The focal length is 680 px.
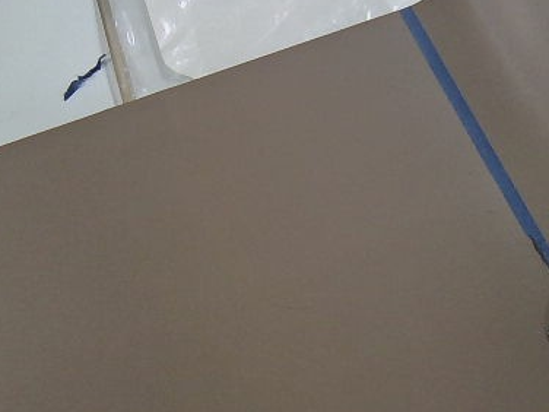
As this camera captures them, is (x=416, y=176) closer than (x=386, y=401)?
No

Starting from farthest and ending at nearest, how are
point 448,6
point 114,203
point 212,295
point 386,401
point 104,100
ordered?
point 104,100
point 448,6
point 114,203
point 212,295
point 386,401

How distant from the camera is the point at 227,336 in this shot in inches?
16.59

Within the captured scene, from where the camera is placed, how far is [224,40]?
0.633 m

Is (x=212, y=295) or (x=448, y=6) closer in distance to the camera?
(x=212, y=295)

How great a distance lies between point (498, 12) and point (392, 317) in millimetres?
251

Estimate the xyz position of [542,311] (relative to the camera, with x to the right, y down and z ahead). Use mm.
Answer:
(168, 66, 414)

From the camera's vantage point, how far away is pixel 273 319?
424mm

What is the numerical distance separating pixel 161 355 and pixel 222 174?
128 millimetres

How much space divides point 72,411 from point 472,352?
0.799 feet

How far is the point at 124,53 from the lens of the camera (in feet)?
2.082

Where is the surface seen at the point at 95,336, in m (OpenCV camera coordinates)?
(-0.111, 0.081, 0.427)

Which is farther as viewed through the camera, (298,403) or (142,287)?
(142,287)

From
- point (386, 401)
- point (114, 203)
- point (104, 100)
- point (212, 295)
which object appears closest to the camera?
point (386, 401)

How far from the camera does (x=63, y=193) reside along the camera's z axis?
46.9 centimetres

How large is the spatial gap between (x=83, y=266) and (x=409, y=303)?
21.0 centimetres

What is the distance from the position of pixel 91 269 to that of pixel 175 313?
0.064 metres

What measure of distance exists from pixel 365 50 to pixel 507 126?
117 millimetres

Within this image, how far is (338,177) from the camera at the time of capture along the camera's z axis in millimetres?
461

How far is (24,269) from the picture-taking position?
17.66 inches

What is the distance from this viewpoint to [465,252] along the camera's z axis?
0.433 meters

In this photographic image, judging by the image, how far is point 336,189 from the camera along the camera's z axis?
0.457m

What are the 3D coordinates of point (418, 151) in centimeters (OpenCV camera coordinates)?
(9.9, -3.8, 46.5)
